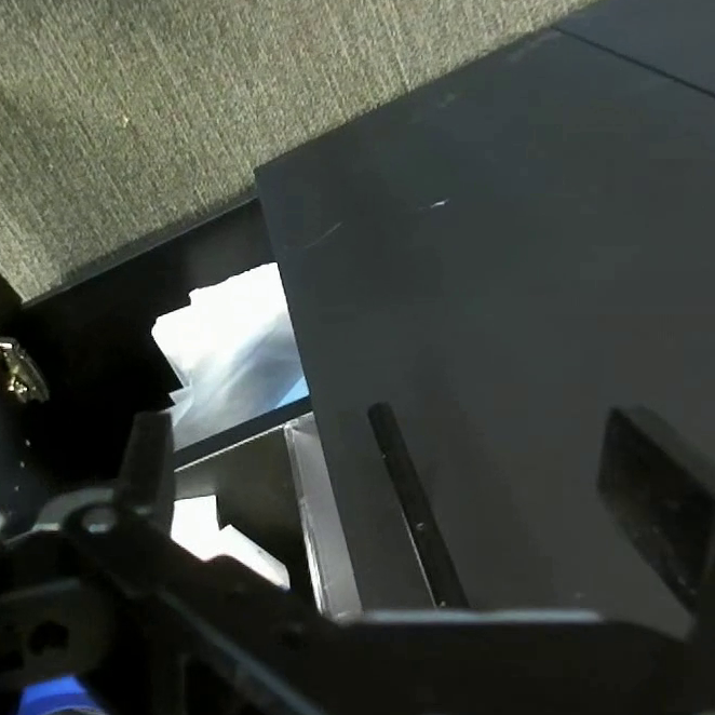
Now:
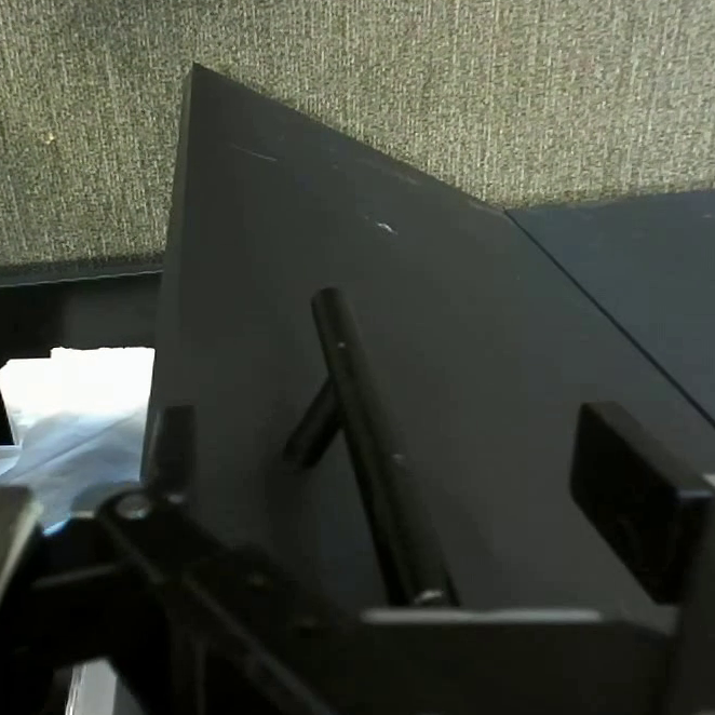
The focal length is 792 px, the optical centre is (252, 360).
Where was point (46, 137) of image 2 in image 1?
[122, 121]
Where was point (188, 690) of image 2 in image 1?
on the gripper
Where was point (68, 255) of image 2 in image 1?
[174, 216]
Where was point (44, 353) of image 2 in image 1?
[184, 301]
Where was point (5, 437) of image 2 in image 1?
[175, 383]
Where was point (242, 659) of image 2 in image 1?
on the gripper
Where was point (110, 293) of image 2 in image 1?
[219, 232]
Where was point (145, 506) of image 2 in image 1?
on the gripper
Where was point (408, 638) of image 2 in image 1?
on the gripper
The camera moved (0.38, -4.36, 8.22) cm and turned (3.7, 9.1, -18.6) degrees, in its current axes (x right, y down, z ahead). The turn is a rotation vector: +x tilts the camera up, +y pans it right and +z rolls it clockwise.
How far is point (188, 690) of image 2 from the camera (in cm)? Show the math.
Same point in image 1: it moves with the camera, so can't triangulate
Depth by eye ≈ 10.0 cm
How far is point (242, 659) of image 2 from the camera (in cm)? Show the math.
Same point in image 1: it moves with the camera, so can't triangulate
Depth by eye ≈ 8.5 cm
